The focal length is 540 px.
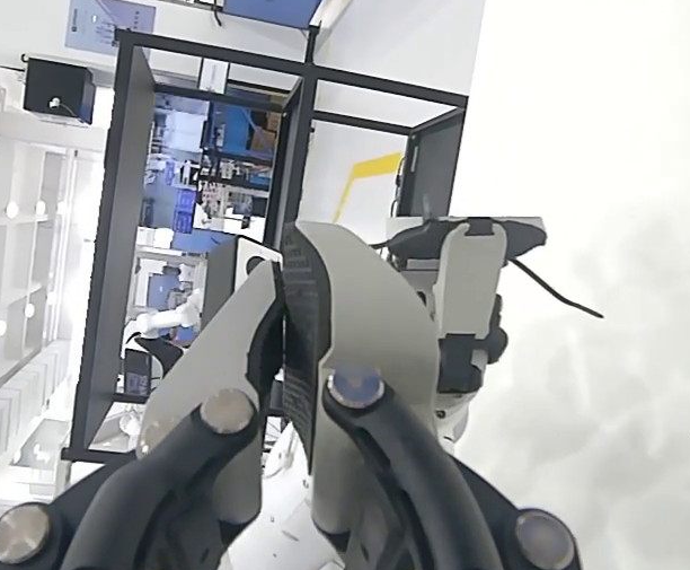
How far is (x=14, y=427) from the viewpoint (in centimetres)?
467.8

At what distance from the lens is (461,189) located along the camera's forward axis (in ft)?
2.111

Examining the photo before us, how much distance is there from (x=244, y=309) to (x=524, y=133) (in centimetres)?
48.2

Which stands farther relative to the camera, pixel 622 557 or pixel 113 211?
pixel 113 211

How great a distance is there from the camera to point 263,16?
4.384 meters

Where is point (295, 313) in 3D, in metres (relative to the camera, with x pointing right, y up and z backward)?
(-0.011, -0.006, -0.114)

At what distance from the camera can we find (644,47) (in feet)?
1.261

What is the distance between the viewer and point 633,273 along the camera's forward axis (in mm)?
384

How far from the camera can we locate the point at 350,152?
128.41 inches

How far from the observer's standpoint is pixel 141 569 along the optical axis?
0.067m

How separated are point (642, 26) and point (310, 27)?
4.461 m

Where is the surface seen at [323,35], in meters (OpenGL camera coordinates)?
(-0.200, 2.061, -4.383)

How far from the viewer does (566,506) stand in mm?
428

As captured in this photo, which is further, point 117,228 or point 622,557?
point 117,228

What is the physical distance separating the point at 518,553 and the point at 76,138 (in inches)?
209.32

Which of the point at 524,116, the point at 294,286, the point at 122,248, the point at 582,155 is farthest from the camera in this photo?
the point at 122,248

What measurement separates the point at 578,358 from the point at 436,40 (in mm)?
2095

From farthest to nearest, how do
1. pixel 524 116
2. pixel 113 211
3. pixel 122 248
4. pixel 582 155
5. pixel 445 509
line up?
pixel 122 248
pixel 113 211
pixel 524 116
pixel 582 155
pixel 445 509

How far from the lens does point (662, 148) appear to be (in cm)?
36.3

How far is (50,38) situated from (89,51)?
1.071 ft

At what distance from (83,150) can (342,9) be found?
2603 mm

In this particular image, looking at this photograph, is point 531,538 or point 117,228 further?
point 117,228

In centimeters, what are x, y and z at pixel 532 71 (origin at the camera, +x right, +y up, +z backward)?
(18.2, 20.4, -52.3)
